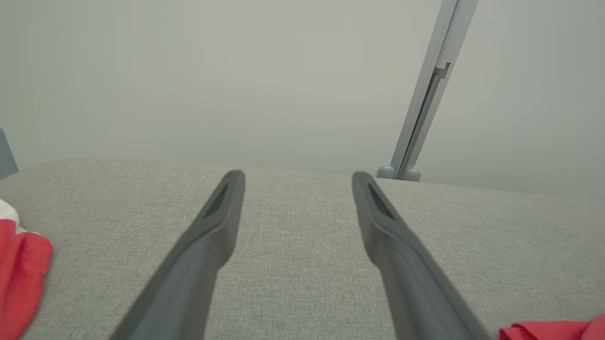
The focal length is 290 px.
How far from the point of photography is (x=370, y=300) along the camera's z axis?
0.732 ft

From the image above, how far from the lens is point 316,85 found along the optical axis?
0.616m

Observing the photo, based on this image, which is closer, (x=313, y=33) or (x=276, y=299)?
(x=276, y=299)

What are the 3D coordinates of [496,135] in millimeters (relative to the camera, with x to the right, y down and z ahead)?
(474, -84, 672)

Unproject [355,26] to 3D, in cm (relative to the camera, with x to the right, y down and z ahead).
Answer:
(10.7, -28.9, 55.3)

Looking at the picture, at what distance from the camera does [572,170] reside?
71.8 cm

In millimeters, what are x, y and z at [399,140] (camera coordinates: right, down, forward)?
(238, -73, 684)

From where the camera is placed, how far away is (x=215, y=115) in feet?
2.152

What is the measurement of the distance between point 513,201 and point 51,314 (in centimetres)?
52.5

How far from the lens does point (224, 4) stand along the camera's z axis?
536 millimetres

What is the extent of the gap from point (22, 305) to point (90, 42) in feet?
1.931

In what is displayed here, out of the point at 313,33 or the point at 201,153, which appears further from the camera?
the point at 201,153

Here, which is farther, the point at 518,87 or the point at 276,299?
the point at 518,87

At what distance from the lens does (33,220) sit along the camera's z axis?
0.874 feet

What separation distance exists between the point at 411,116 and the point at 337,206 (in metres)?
0.421

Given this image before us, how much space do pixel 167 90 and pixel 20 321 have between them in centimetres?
54.1

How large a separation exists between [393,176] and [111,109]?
70.8 cm

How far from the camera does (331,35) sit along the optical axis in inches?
22.17

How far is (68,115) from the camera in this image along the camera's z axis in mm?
657

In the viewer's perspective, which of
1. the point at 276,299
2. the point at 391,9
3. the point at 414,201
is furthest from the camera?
the point at 391,9

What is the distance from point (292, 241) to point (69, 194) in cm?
25.3

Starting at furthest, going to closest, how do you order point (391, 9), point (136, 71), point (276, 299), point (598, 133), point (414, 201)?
1. point (598, 133)
2. point (136, 71)
3. point (391, 9)
4. point (414, 201)
5. point (276, 299)

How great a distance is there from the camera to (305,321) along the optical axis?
205 mm
